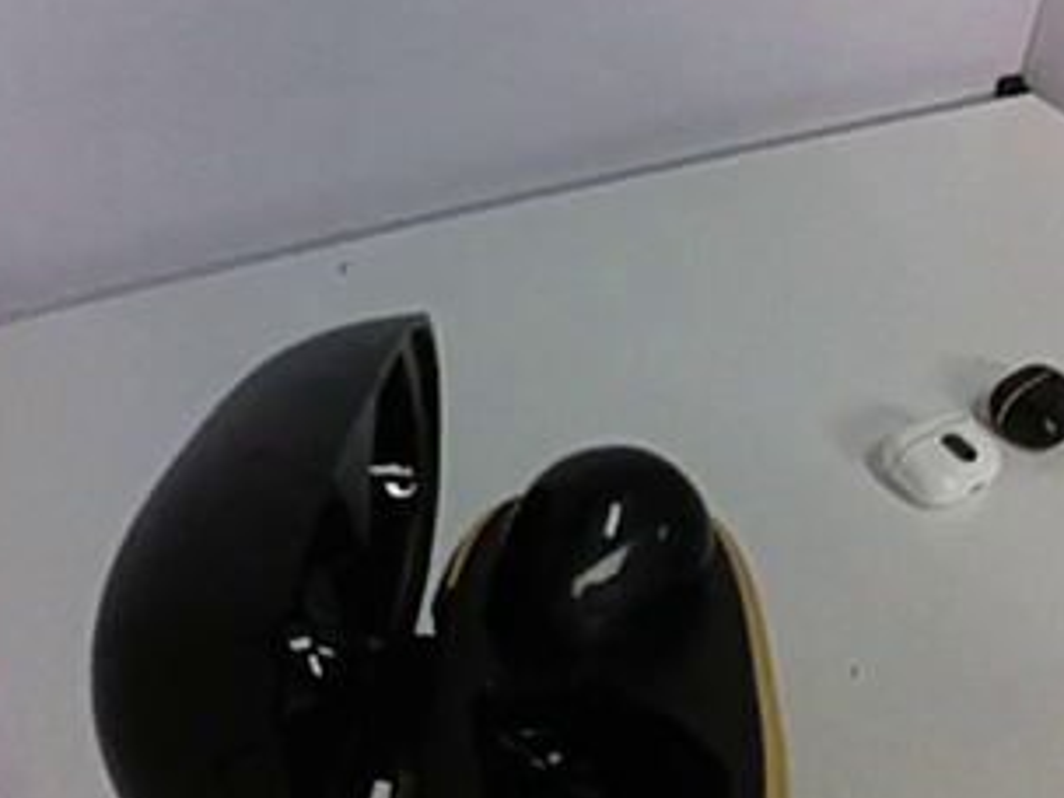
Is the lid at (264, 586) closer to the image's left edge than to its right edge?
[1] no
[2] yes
2
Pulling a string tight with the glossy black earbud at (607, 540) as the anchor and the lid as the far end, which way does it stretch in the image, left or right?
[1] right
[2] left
2
